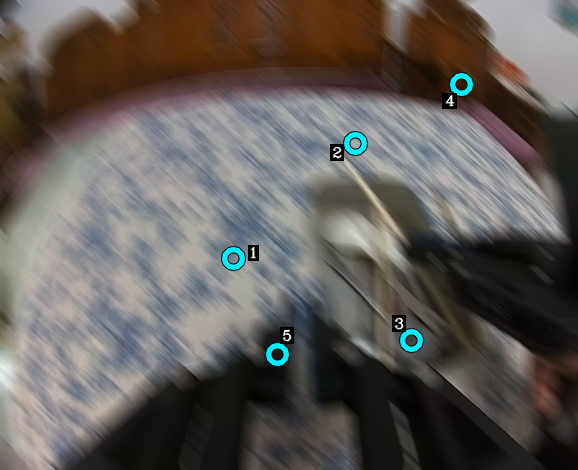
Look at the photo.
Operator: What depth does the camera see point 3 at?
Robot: 0.191 meters.
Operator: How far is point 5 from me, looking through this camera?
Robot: 0.081 meters.
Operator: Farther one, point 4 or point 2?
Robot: Point 4.
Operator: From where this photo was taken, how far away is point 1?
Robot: 0.268 meters.
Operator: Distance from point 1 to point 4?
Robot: 0.998 meters.
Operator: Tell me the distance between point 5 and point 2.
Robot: 0.415 meters.
